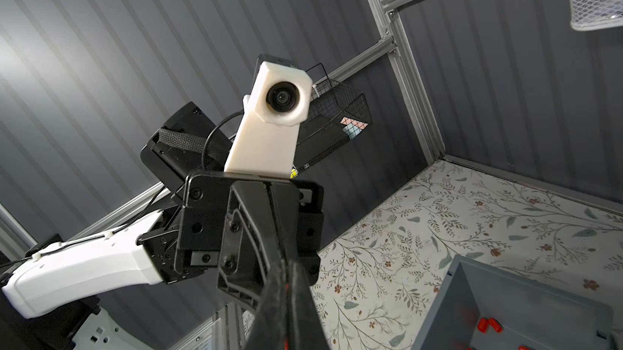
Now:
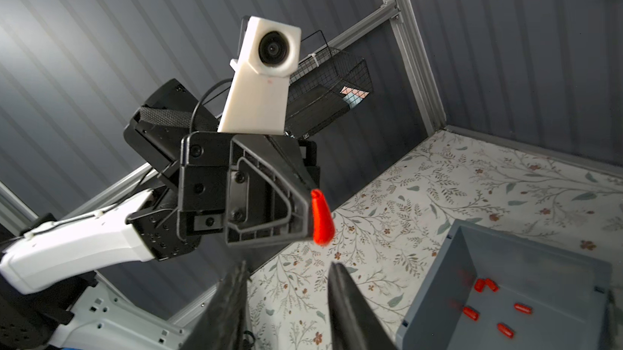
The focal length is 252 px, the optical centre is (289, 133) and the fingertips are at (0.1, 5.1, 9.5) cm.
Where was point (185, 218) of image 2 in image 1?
[182, 253]
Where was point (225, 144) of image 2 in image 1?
[225, 189]
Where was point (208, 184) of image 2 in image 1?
[206, 225]
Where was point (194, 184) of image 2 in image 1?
[192, 223]
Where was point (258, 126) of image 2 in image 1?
[264, 169]
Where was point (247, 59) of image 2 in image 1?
[254, 106]
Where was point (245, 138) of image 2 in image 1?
[243, 189]
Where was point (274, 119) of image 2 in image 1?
[281, 163]
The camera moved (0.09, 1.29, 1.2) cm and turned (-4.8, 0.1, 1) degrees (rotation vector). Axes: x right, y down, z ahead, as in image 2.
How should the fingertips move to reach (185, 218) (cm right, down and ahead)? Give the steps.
Same point in image 1: (182, 253)
Lens distortion: small, but non-square pixels can throw off triangulation
Estimated depth ≈ 15.3 cm
Right of the camera ≈ -6.3 cm
Down from the camera ≈ 4.8 cm
From the fingertips = (right, down, depth) − fingertips = (-6.3, 4.8, 15.3) − (0.1, 5.1, 9.5) = (-6.4, -0.3, 5.8) cm
Between the fingers? no
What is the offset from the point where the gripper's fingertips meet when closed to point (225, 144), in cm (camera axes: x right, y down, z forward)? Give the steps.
Same point in image 1: (225, 189)
Lens distortion: small, but non-square pixels can throw off triangulation
Estimated depth ≈ 15.4 cm
Right of the camera = (x − centre x) × depth / focal length = (225 − 289) × 15.4 / 252 = -3.9 cm
Down from the camera = (y − centre y) × depth / focal length = (144 − 133) × 15.4 / 252 = 0.7 cm
From the fingertips = (right, down, depth) − fingertips = (-3.9, 0.7, 15.4) − (0.1, 5.1, 9.5) = (-4.0, -4.4, 5.9) cm
Between the fingers? no
